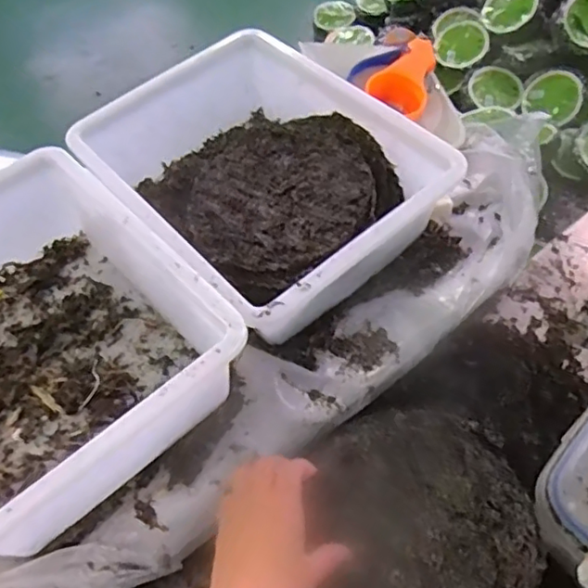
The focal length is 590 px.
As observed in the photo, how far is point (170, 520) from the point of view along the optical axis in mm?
509

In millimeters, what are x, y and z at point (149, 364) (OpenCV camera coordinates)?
(-146, 72, 599)

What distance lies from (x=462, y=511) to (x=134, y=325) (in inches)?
14.65

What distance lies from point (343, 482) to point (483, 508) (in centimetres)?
11.7

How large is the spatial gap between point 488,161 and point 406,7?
66.11 inches

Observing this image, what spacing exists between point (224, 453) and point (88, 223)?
13.70 inches

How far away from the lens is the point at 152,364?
599mm

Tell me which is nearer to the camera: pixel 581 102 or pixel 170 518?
pixel 170 518

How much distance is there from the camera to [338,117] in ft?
2.255

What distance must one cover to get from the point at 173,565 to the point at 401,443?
9.08 inches

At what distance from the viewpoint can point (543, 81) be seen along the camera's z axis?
5.684 feet

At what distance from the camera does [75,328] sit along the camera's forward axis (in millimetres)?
633

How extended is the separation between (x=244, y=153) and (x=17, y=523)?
0.449 meters

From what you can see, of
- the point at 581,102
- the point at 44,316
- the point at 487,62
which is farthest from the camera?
the point at 487,62

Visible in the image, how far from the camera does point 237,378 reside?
57.6 cm

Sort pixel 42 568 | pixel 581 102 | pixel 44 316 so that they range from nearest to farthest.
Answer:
pixel 42 568 → pixel 44 316 → pixel 581 102

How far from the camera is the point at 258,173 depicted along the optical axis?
673 mm

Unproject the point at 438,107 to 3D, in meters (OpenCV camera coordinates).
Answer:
(0.193, -0.250, 0.791)

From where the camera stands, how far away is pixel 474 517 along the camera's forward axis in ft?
1.592

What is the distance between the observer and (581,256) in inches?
34.08

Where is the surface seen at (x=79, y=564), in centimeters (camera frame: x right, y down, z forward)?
(-17.4, 22.0, 48.1)

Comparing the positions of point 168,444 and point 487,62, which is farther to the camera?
point 487,62

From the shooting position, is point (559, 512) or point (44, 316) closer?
point (559, 512)
